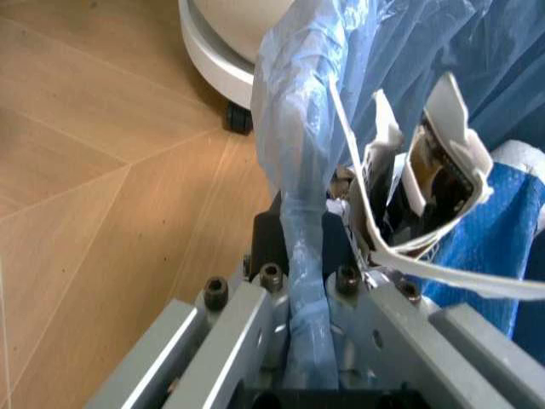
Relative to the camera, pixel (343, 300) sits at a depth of 3.5 inches.
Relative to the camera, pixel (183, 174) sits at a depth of 19.0 inches.
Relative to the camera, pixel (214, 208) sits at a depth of 18.3 inches.
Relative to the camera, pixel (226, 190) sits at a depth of 18.9 inches.
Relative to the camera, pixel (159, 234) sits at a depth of 17.3 inches.
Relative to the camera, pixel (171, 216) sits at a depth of 17.8 inches.
